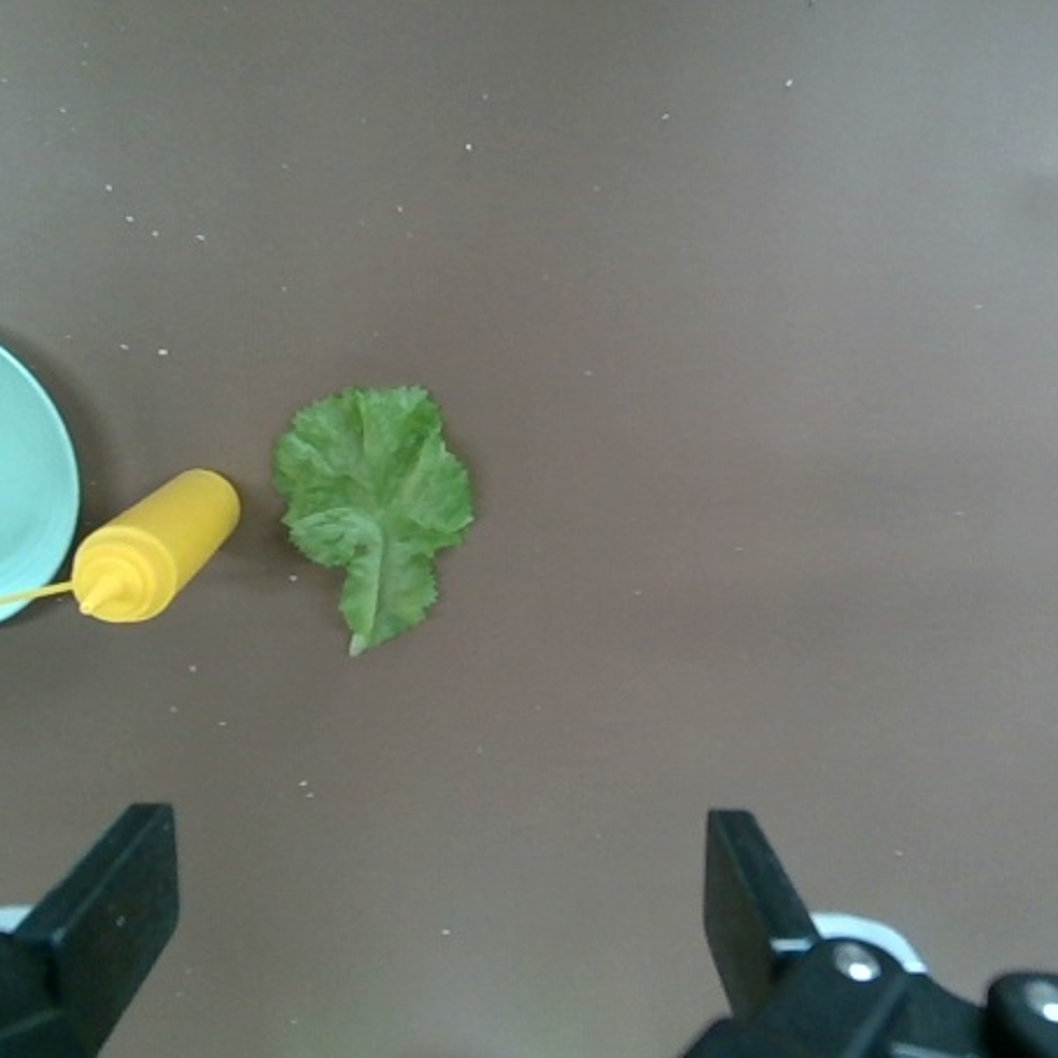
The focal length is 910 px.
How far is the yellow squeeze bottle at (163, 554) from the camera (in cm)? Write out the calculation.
Actual span ≈ 4.4 cm
Opposite edges: (121, 512), (187, 578)
Span in the image = √((187 - 121)² + (578 - 512)²) = 93 px
Distance from the camera = focal length × actual span / span in the image = 910 × 4.4 / 93 = 43.1 cm
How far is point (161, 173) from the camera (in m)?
0.510
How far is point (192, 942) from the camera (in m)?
0.633
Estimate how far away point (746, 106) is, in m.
0.515
